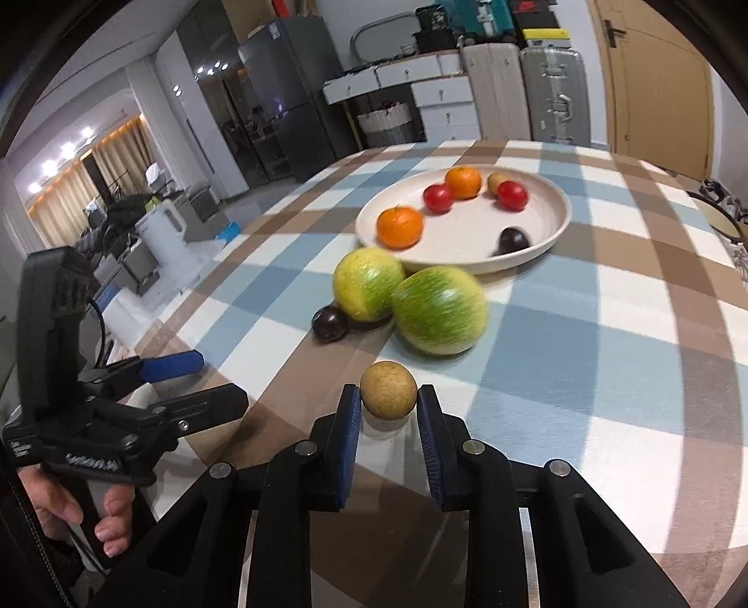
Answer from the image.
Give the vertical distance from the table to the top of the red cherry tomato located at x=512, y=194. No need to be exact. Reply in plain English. The top of the red cherry tomato located at x=512, y=194 is 1 inch above the table.
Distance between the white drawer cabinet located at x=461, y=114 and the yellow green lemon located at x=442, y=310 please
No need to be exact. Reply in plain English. The vector from the white drawer cabinet located at x=461, y=114 to the yellow green lemon located at x=442, y=310 has a length of 68 inches.
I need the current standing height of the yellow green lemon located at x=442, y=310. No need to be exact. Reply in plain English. In this pose, the height of the yellow green lemon located at x=442, y=310 is 2 inches.
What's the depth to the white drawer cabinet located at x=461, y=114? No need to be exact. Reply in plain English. The picture puts the white drawer cabinet located at x=461, y=114 at a depth of 51 inches.
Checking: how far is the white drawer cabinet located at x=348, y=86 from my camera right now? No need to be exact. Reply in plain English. From the viewpoint of this photo, the white drawer cabinet located at x=348, y=86 is 53 inches away.
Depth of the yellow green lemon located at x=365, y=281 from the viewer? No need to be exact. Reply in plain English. Along the camera's viewing axis, the yellow green lemon located at x=365, y=281 is 7 inches out.
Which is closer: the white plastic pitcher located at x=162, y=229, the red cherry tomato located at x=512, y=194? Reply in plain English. Looking at the white plastic pitcher located at x=162, y=229 and the red cherry tomato located at x=512, y=194, what sits nearer the lens is the red cherry tomato.
